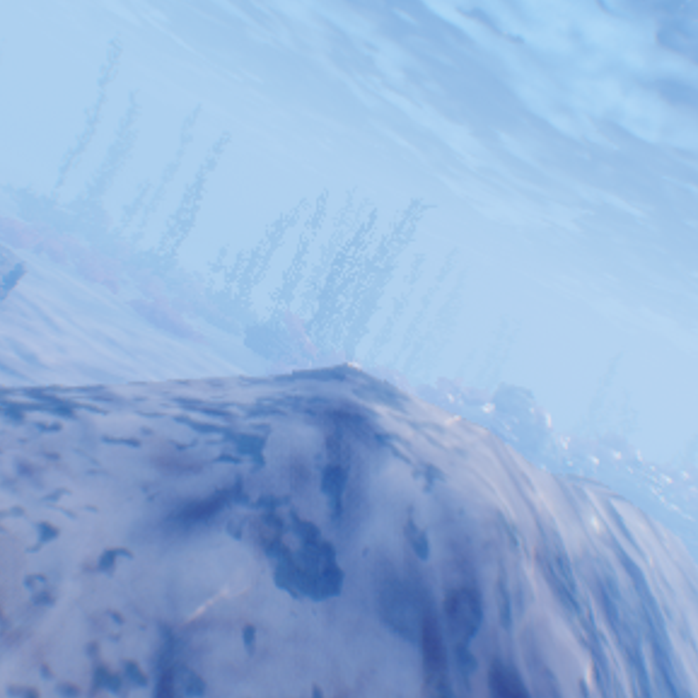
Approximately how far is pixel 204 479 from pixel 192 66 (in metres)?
55.1

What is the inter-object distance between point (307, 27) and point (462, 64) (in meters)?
8.16

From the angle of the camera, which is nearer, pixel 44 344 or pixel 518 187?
pixel 44 344

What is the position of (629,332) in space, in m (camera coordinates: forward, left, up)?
(74.05, -25.98, 1.95)

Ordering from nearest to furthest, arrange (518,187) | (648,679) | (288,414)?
(288,414)
(648,679)
(518,187)

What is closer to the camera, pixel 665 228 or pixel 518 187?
pixel 665 228

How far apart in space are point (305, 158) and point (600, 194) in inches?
1633

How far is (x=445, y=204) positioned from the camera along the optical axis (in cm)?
5657

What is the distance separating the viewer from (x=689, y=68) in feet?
63.1

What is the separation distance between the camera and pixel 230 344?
87.2 feet

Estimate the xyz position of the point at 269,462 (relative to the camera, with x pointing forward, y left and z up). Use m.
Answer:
(4.69, 0.49, -0.66)

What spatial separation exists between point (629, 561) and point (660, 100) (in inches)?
703

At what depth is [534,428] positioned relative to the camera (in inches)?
1023

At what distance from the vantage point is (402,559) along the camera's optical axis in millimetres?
4680

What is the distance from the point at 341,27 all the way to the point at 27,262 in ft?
49.8

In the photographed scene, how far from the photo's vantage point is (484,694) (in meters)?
4.49

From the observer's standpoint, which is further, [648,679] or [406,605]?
[648,679]

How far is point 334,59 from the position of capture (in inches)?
1337

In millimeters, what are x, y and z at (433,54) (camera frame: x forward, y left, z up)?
(27110, -2987, 10648)

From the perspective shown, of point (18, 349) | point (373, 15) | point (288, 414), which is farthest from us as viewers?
point (373, 15)

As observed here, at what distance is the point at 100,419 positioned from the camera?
4.64 metres

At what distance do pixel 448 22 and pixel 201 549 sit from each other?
22980 millimetres

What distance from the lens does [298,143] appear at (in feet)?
211
